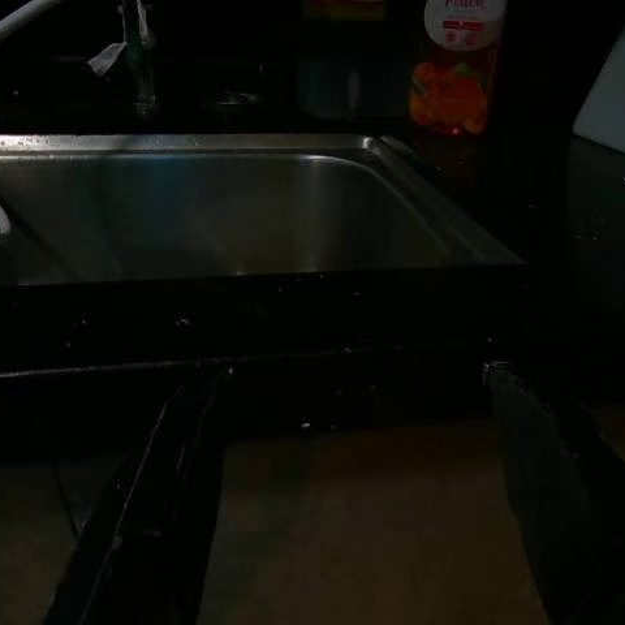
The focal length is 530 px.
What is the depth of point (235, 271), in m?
0.704
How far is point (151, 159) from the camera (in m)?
0.617
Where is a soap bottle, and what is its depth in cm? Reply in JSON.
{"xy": [452, 83], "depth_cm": 57.2}
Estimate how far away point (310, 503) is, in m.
0.306
